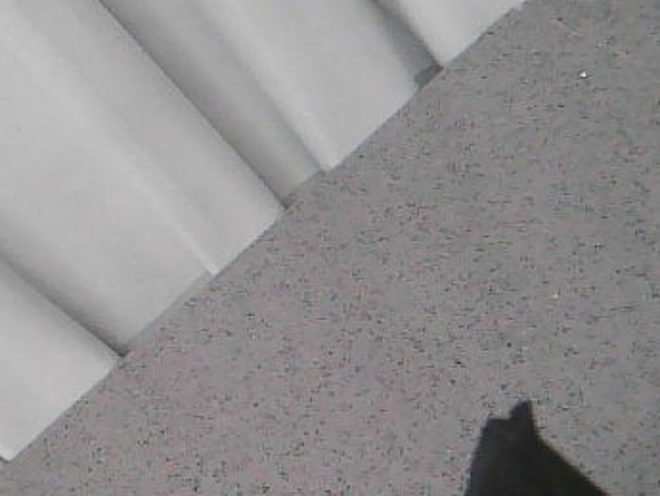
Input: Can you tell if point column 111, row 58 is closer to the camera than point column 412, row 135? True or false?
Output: true
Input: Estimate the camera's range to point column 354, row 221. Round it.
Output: 25 inches
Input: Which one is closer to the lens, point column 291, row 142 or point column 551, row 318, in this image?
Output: point column 551, row 318
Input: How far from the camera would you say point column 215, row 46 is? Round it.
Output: 23 inches
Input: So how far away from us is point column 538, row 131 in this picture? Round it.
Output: 24 inches
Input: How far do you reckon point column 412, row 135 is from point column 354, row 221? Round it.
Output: 3 inches
